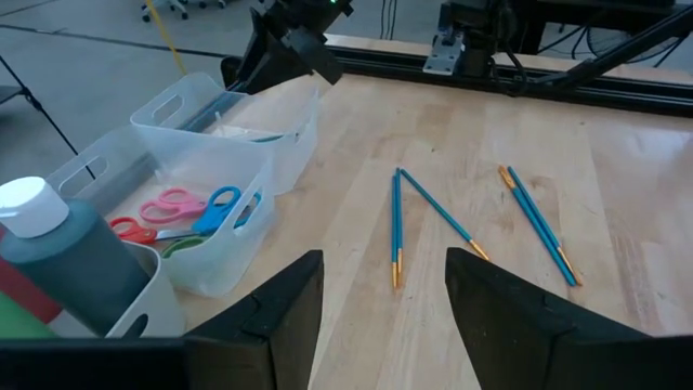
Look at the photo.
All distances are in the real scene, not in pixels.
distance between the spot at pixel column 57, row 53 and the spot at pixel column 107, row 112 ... 54.5 in
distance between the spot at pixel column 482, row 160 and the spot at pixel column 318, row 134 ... 9.0 in
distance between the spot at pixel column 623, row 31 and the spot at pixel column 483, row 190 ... 23.5 in
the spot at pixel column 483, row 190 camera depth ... 16.4 in
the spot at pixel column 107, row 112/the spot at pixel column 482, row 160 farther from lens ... the spot at pixel column 107, row 112
